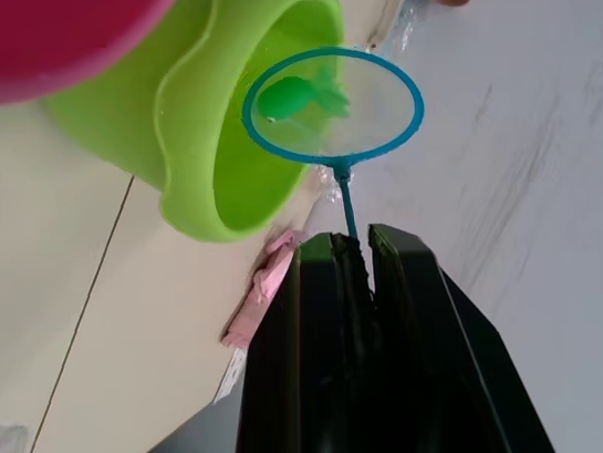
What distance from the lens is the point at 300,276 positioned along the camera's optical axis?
7.2cm

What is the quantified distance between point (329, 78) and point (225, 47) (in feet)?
0.155

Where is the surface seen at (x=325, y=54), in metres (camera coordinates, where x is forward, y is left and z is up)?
(0.174, -0.010, 0.068)

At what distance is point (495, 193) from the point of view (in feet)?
2.145

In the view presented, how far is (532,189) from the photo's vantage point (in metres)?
0.636

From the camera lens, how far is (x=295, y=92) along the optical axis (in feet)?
0.539

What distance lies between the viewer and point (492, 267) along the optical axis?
65.9 cm

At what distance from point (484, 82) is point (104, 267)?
58.5 cm

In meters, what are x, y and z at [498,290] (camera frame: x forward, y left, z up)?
(0.655, -0.306, -0.099)

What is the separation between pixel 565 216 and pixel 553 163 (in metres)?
0.081

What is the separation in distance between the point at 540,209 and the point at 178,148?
2.057 ft

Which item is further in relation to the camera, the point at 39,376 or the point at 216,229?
the point at 39,376

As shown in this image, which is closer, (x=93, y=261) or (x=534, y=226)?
(x=93, y=261)

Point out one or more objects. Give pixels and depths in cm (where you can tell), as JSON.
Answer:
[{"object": "net", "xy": [332, 103]}, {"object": "green fish", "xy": [298, 94], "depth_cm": 16.5}]

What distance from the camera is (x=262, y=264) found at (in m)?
0.558

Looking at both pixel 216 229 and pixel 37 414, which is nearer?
pixel 216 229

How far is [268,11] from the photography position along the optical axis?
0.152 metres

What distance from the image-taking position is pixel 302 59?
6.61 inches
